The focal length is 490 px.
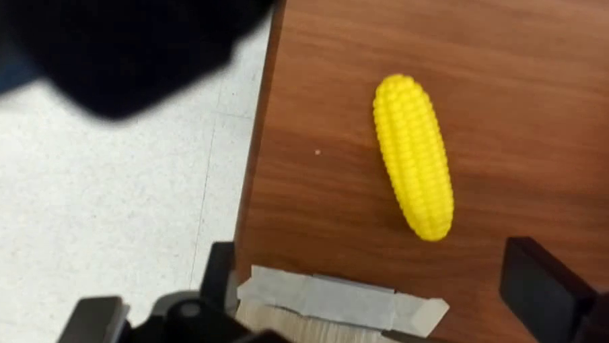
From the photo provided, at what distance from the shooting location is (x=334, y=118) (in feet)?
0.907

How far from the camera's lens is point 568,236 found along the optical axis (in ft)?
0.912

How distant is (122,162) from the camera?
3.615 feet

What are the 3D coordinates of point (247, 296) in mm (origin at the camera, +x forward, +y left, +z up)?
(297, 35, -77)

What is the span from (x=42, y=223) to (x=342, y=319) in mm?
1067

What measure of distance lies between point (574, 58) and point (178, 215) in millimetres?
968

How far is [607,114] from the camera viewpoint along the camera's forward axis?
266mm

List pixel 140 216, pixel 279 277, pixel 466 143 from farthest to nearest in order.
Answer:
pixel 140 216
pixel 279 277
pixel 466 143

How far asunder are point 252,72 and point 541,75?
2.719 ft

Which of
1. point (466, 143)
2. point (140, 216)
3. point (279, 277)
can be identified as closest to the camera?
point (466, 143)

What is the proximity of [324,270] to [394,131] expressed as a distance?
0.095 meters

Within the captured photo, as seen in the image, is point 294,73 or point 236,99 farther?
point 236,99

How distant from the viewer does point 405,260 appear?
0.288 meters

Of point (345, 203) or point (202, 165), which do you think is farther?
point (202, 165)

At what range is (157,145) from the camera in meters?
1.087

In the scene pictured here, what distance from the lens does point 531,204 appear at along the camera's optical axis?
10.89 inches

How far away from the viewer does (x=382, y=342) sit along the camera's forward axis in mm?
296

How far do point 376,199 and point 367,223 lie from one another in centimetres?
1.5

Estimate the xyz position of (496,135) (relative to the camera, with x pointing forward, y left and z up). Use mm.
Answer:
(272, -103, 19)

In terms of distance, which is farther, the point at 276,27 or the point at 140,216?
the point at 140,216

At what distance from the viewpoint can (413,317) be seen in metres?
0.292

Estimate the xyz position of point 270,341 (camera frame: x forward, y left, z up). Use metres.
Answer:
(0.092, 0.007, -0.033)

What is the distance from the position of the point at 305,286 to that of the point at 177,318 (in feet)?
0.627
